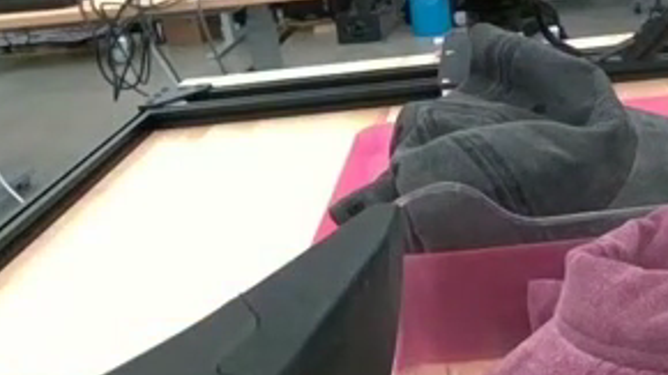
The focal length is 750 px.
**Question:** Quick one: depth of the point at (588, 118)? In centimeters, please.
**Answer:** 39 centimeters

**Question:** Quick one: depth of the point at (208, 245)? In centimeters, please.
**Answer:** 57 centimeters

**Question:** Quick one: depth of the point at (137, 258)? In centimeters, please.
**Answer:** 57 centimeters

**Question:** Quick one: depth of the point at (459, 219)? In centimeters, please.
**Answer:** 34 centimeters

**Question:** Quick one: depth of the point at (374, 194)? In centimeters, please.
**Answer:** 38 centimeters

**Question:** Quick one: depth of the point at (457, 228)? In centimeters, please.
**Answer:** 34 centimeters

